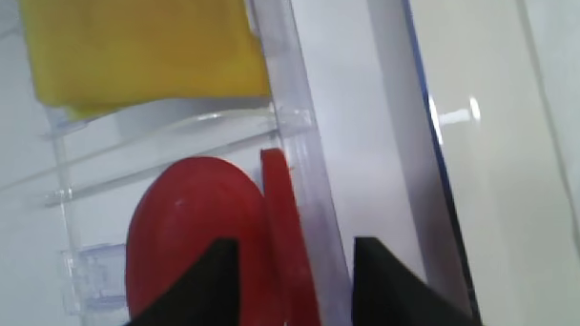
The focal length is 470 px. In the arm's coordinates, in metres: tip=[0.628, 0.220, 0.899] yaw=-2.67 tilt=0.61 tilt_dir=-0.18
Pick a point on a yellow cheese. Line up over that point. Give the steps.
Yellow cheese: at (139, 27)
Spot straight below the gripper: (388, 228)
Error right in the picture ≈ -0.072 m
Error up in the picture ≈ 0.076 m
Picture right, in the arm's axes = (cos(yaw), sin(yaw)) = (cos(-2.67), sin(-2.67)) = (-0.891, -0.454)
Picture up, in the arm's axes = (-sin(yaw), cos(yaw)) = (0.454, -0.891)
Move = error right · picture right + error up · picture up = -0.072 · (-0.891, -0.454) + 0.076 · (0.454, -0.891) = (0.099, -0.035) m
New position = tip + move = (0.628, 0.220) + (0.099, -0.035) = (0.727, 0.185) m
Distance to move = √(0.099² + (-0.035)²) = 0.105 m
Lined up before moving (within 0.02 m)? 0.105 ≥ 0.02, so no
